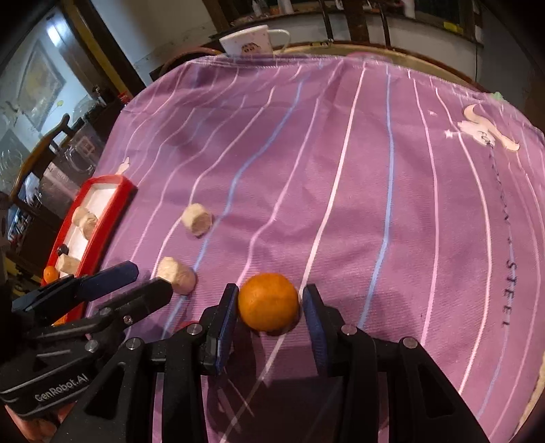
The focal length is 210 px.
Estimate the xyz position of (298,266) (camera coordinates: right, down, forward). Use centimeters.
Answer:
(1.9, 2.0, 13.3)

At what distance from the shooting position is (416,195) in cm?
13.2

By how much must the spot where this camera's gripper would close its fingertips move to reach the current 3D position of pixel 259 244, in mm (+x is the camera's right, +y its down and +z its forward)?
(-8, -30, 19)

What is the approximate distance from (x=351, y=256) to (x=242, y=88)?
34.1 cm

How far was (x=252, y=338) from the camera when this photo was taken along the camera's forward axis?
120 millimetres

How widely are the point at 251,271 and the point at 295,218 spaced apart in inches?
1.93

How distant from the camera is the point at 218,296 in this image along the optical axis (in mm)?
140

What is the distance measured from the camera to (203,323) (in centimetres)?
8.4

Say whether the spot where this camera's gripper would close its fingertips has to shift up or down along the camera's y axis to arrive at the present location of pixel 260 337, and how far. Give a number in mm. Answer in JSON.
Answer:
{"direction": "down", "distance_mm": 26}

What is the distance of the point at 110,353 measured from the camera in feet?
0.197

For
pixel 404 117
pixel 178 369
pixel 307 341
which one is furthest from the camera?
pixel 404 117

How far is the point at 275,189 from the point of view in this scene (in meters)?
0.167

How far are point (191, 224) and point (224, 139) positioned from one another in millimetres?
127

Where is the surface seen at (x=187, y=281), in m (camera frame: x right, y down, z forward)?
(-0.058, 0.032, 0.137)

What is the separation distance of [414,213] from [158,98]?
0.491 m

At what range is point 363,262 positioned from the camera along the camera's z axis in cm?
12.2

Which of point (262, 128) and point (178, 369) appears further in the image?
point (262, 128)

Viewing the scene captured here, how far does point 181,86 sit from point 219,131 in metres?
0.238

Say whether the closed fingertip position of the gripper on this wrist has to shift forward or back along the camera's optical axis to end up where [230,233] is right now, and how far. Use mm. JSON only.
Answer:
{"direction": "forward", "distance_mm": 31}

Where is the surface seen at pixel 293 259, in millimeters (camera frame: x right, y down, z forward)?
(16, 16, 136)

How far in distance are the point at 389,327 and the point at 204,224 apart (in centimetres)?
15.1

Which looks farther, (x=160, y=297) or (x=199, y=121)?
(x=199, y=121)

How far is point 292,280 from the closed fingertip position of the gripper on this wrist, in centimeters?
1.6

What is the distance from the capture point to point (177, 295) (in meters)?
0.150

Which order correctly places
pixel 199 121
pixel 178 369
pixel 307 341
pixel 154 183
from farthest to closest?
pixel 199 121 > pixel 154 183 > pixel 307 341 > pixel 178 369

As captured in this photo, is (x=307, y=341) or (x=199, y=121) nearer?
(x=307, y=341)

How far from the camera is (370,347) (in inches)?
2.52
